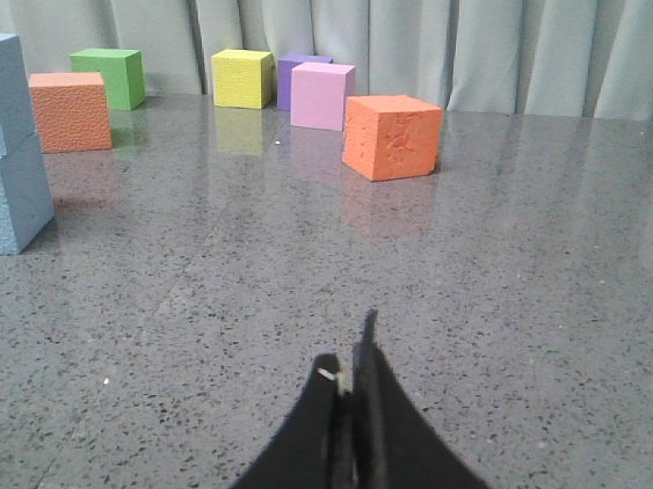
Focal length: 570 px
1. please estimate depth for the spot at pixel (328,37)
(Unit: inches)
approximately 28.7 in
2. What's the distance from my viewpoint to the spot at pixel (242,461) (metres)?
approximately 0.211 m
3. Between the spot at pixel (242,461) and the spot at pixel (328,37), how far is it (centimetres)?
approximately 62.1 cm
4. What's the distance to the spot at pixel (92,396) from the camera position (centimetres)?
approximately 23.9 cm
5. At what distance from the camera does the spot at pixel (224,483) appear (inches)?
approximately 7.9 in
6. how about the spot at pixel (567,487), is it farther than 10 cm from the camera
yes
